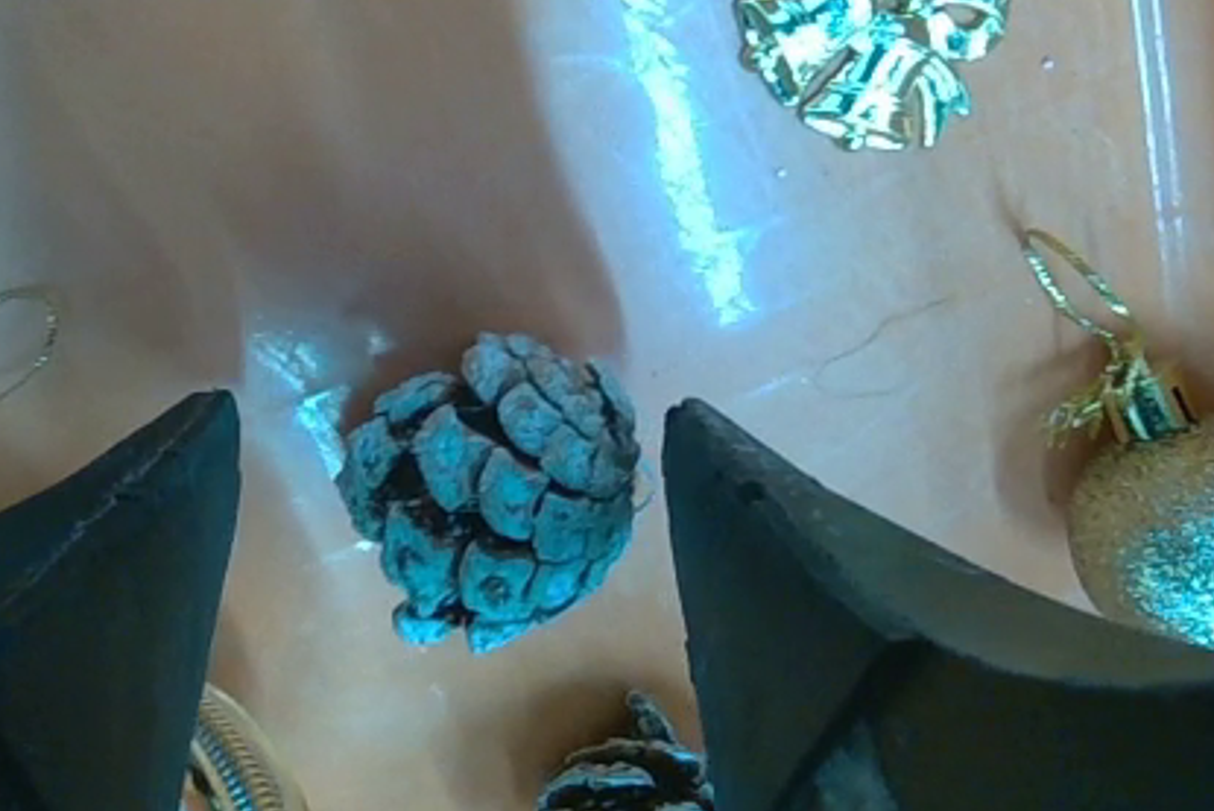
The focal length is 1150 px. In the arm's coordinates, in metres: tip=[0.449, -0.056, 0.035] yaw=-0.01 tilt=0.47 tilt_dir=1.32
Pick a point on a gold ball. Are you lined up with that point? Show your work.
Gold ball: pixel (1212, 537)
Spot straight below the gripper: (445, 419)
Gap right in the image ≈ 0.107 m
Gap up in the image ≈ -0.019 m
Image right, in the arm's axes = (cos(yaw), sin(yaw)) = (cos(-0.01), sin(-0.01)) = (1.000, -0.010)
Image up, in the arm's axes = (-sin(yaw), cos(yaw)) = (0.010, 1.000)
Move = gap right × image right + gap up × image up = 0.107 × (1.000, -0.010) + (-0.019) × (0.010, 1.000) = (0.107, -0.020) m
New position = tip + move = (0.449, -0.056) + (0.107, -0.020) = (0.556, -0.076) m
Distance to move = √(0.107² + (-0.020)²) = 0.109 m
Lined up (within 0.02 m)? 0.109 ≥ 0.02, so no
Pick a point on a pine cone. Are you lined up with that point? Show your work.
Pine cone: pixel (492, 478)
Spot straight below the gripper: (445, 419)
Gap right in the image ≈ 0.004 m
Gap up in the image ≈ 0.001 m
Image right, in the arm's axes = (cos(yaw), sin(yaw)) = (cos(-0.01), sin(-0.01)) = (1.000, -0.010)
Image up, in the arm's axes = (-sin(yaw), cos(yaw)) = (0.010, 1.000)
Move = gap right × image right + gap up × image up = 0.004 × (1.000, -0.010) + 0.001 × (0.010, 1.000) = (0.004, 0.001) m
New position = tip + move = (0.449, -0.056) + (0.004, 0.001) = (0.453, -0.055) m
Distance to move = √(0.004² + 0.001²) = 0.004 m
Lined up (within 0.02 m)? 0.004 < 0.02, so yes
